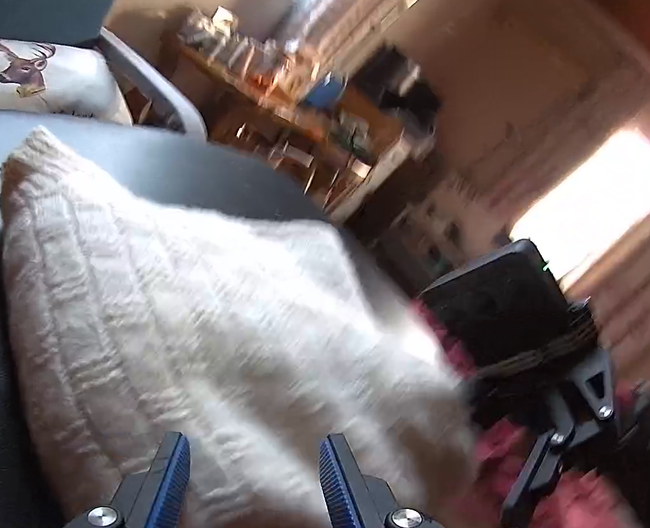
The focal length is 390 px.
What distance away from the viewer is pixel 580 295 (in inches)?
95.85

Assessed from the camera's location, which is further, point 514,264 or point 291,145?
point 291,145

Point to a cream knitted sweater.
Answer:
(192, 338)

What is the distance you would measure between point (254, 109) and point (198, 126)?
0.434 m

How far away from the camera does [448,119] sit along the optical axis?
8.853ft

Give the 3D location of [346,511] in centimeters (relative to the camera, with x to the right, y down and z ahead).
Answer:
(0.7, 5.7, 7.8)

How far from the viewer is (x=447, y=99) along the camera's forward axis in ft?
8.734

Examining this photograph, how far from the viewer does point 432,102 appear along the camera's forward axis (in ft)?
8.196

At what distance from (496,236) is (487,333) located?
270.6 centimetres

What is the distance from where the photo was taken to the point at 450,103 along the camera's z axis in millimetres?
2663

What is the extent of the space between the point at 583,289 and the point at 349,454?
3.021 metres

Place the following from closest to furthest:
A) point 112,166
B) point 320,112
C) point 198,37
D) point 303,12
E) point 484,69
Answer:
point 112,166 < point 198,37 < point 303,12 < point 320,112 < point 484,69

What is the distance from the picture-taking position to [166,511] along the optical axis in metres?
0.072

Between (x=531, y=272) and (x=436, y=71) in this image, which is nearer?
(x=531, y=272)

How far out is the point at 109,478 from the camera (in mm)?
109

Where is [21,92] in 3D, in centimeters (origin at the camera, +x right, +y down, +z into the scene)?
(-49.2, -33.4, 47.6)

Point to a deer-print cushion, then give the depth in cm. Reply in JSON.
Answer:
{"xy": [8, 78], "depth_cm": 45.2}

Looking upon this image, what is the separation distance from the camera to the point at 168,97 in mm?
652

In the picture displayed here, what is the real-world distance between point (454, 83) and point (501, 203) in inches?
37.06
